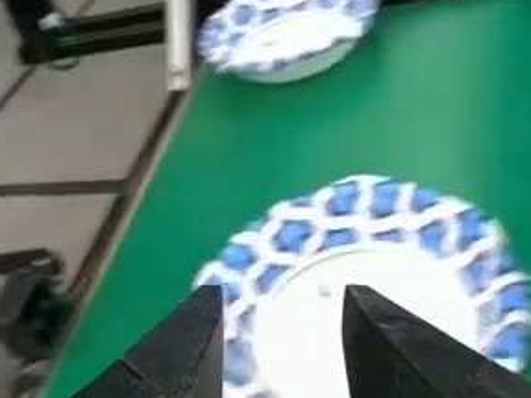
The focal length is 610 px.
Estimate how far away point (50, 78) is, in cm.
275.8
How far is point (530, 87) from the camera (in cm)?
47.9
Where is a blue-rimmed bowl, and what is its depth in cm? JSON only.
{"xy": [293, 21], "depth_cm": 65.1}
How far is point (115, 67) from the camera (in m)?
2.640
